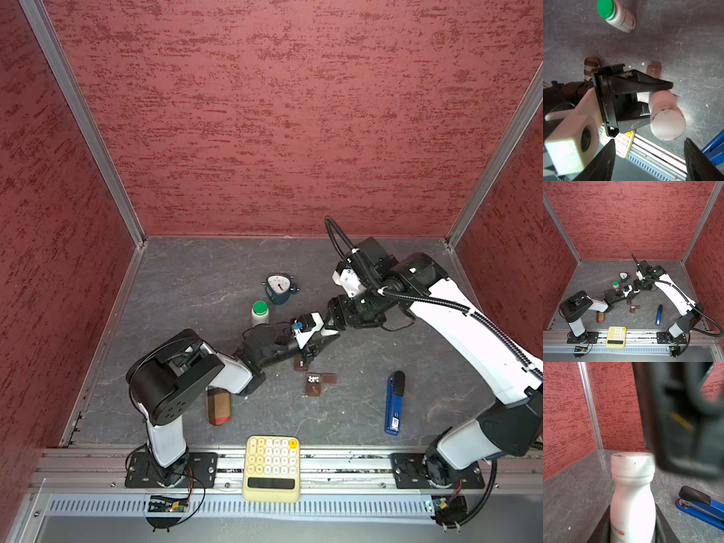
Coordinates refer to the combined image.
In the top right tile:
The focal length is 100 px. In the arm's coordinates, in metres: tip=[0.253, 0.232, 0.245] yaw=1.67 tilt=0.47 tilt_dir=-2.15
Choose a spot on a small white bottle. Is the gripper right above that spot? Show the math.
Small white bottle: at (667, 121)
Going straight down, the gripper lands at: (675, 91)
Offset right in the picture ≈ 0.016 m, ignoring height (the point only appears left of the landing spot because of the viewpoint)
Offset up in the picture ≈ 0.023 m, ignoring height (the point only appears below the landing spot because of the viewpoint)
Picture right, in the arm's axes = (cos(yaw), sin(yaw)) = (cos(1.67), sin(1.67)) = (-0.099, 0.995)
Picture up, in the arm's axes = (-sin(yaw), cos(yaw)) = (-0.995, -0.099)
Move = offset right × picture right + offset up × picture up = 0.016 × (-0.099, 0.995) + 0.023 × (-0.995, -0.099) = (-0.024, 0.014) m
Goal = tip + move = (0.253, 0.232) + (-0.024, 0.014) = (0.229, 0.246) m
Length of the move = √((-0.024)² + 0.014²) = 0.028 m
Lined up (within 0.02 m)? 0.028 ≥ 0.02, so no
